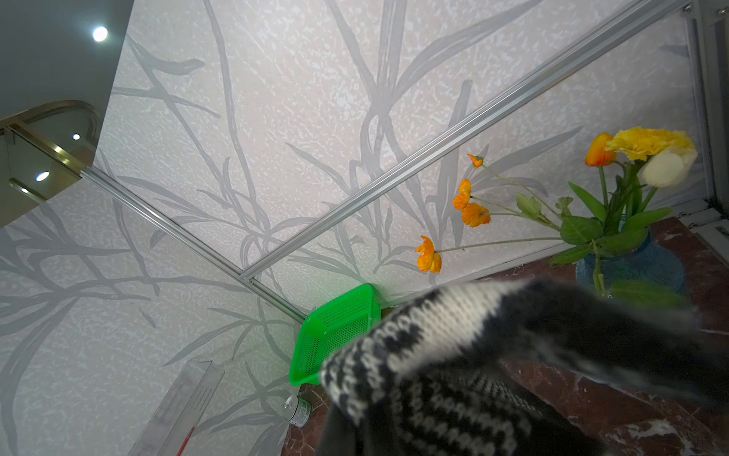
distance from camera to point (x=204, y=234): 90.2 centimeters
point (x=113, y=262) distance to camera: 75.5 centimeters
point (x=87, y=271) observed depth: 70.8 centimeters
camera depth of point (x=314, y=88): 52.2 centimeters
